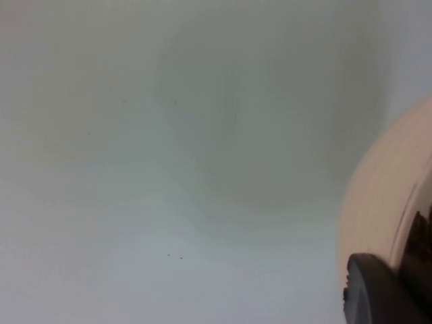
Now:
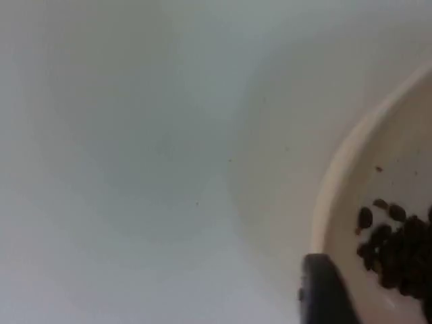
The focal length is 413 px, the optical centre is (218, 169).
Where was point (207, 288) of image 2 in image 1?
[86, 210]
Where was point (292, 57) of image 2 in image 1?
[191, 26]
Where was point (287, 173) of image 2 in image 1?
[172, 122]
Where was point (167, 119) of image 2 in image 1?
[73, 53]
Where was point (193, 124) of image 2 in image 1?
[96, 62]
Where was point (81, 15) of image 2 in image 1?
out of view
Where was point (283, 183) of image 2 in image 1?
[167, 130]
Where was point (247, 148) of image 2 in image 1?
[141, 94]
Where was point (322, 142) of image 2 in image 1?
[204, 102]
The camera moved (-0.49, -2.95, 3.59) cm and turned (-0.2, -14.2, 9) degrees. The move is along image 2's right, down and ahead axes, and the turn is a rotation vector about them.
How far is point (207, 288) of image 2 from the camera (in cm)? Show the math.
Match in image 1: (86, 210)
Lens distortion: small
With the camera's turn undone = (86, 210) rotated by (0.2, 14.2, -9) degrees = (200, 218)
Shift in y = 218 - 288 = -70 px
Pixels from centre = 218 - 169 = 49 px
Depth = (focal length · move down - pixels from centre · move ahead) / shift = (413 · (-2.95) - 49 · 3.59) / (-70) = (-1218.35 - 175.91) / (-70) = -1394.26 / (-70) = 19.9 cm
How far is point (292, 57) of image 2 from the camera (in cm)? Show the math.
Match in image 1: (191, 26)
Lens distortion: small
With the camera's turn undone = (191, 26) rotated by (0.2, 14.2, -9) degrees = (271, 21)
Shift in y = 21 - 57 = -36 px
Pixels from centre = 21 - 169 = -148 px
Depth = (focal length · move down - pixels from centre · move ahead) / shift = (413 · (-2.95) - (-148) · 3.59) / (-36) = (-1218.35 - (-531.32)) / (-36) = -687.03 / (-36) = 19.1 cm
